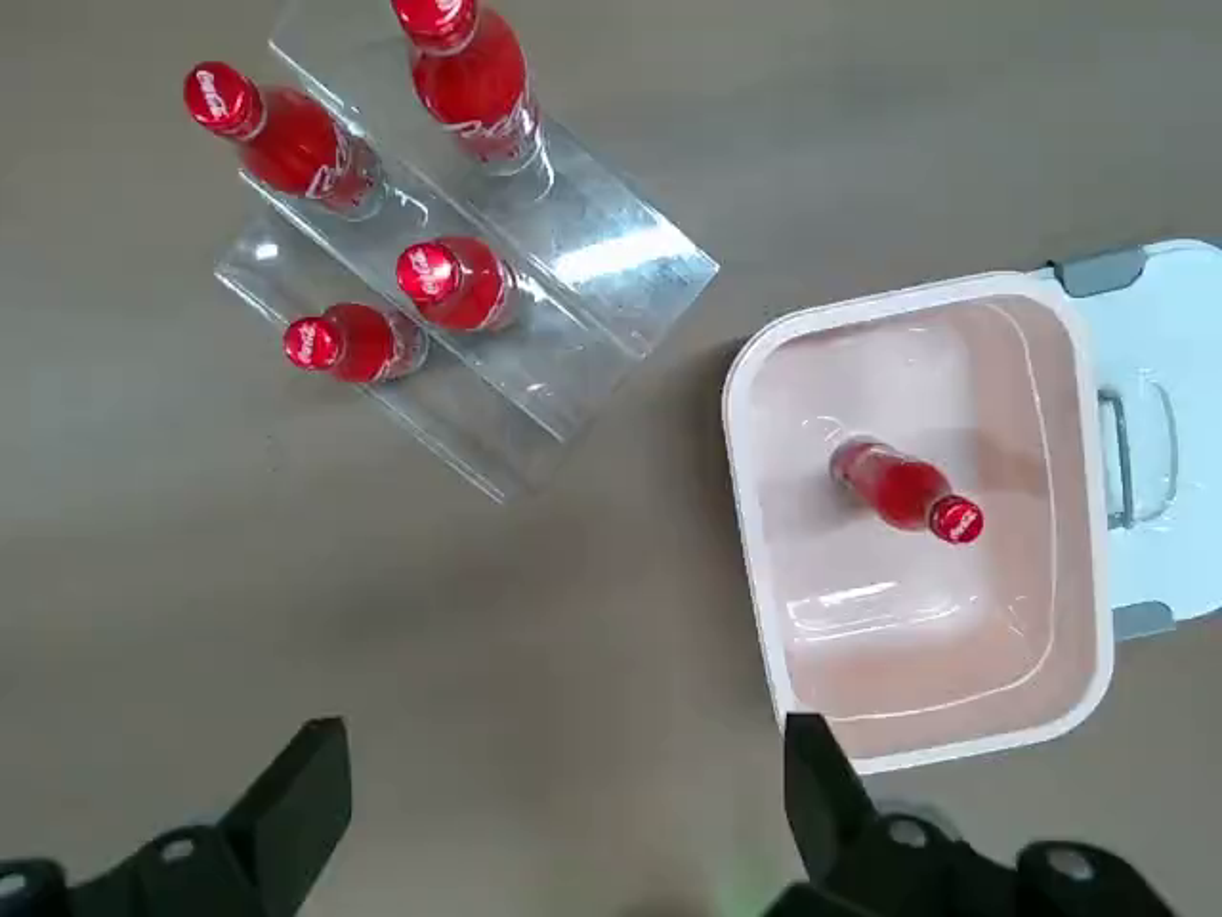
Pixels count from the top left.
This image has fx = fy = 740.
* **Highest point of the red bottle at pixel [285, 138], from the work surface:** 27.2 cm
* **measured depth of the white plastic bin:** 63.7 cm
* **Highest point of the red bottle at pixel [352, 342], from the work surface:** 21.3 cm
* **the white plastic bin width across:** 24.4 cm
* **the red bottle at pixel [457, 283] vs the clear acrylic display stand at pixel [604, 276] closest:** the red bottle
